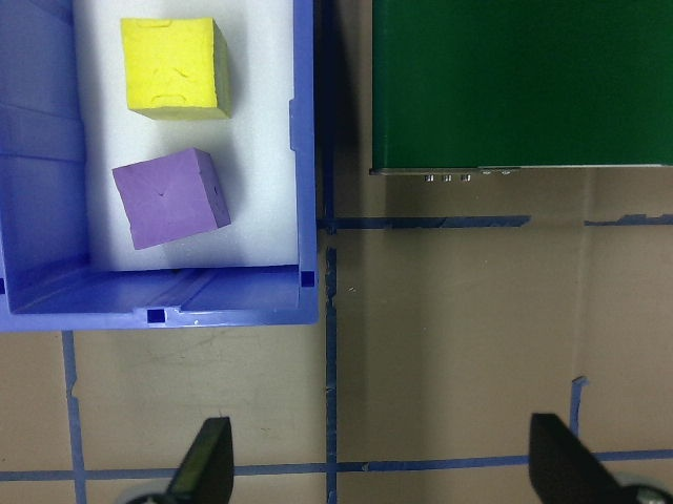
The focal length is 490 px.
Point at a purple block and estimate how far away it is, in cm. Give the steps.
Location: (171, 193)
Edge pixels: (161, 158), (182, 237)
Span in the image = √((182 - 161)² + (237 - 158)²) = 82 px
Actual span ≈ 5.5 cm
Depth = focal length · actual span / span in the image = 490 · 5.5 / 82 = 32.9 cm
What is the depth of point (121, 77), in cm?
37.5
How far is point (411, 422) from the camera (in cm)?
46.2
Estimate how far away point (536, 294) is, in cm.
44.8
